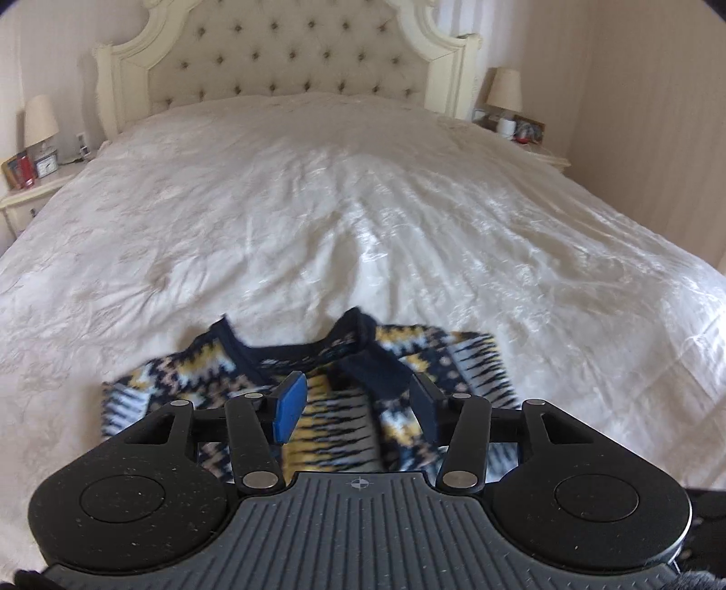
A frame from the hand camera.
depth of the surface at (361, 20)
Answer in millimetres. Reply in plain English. It's 1099 millimeters away.
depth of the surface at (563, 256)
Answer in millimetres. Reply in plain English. It's 532 millimeters away.
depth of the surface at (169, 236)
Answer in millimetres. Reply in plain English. It's 514 millimeters away.
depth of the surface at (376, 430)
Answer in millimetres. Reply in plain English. It's 290 millimeters away.
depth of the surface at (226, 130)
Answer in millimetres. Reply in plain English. It's 961 millimeters away.
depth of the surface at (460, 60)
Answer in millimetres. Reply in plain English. It's 1317 millimeters away.
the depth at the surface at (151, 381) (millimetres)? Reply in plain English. Roughly 300 millimeters.
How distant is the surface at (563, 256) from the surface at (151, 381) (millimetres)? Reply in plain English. 655 millimeters
